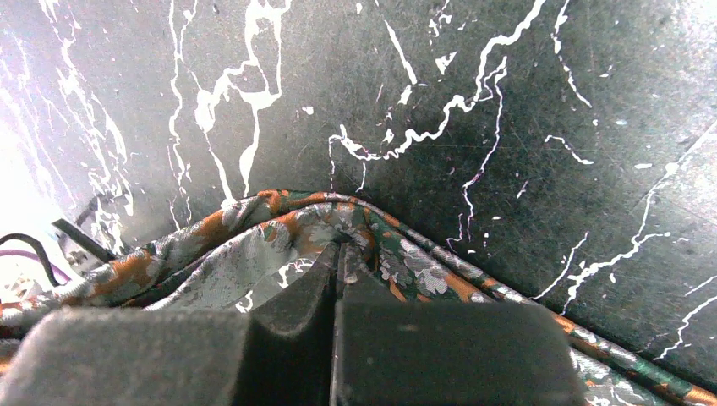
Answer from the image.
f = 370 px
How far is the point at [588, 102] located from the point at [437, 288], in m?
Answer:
about 0.076 metres
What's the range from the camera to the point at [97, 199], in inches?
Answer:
about 10.6 inches
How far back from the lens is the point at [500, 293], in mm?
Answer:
about 124 millimetres
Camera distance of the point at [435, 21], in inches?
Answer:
about 3.8 inches
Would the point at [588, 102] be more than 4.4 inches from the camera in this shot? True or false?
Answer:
false
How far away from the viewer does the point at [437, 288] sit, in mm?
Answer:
about 133 millimetres
